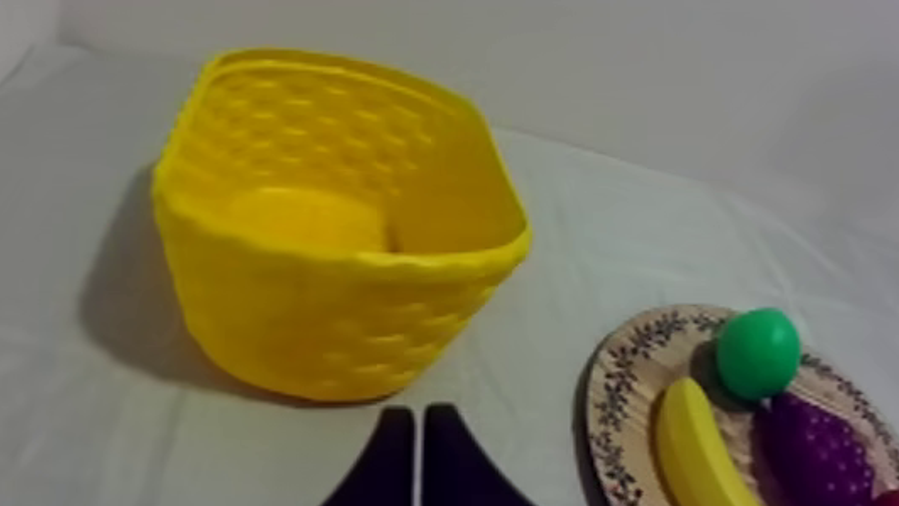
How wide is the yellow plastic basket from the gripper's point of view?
Around 17.4 centimeters across.

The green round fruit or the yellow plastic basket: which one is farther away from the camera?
The yellow plastic basket is deeper.

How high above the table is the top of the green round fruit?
Its top is 6.5 centimeters up.

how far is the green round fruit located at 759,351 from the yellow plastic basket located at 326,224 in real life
32.8 centimeters or so.

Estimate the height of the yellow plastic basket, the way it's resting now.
I'd say 11.4 centimeters.

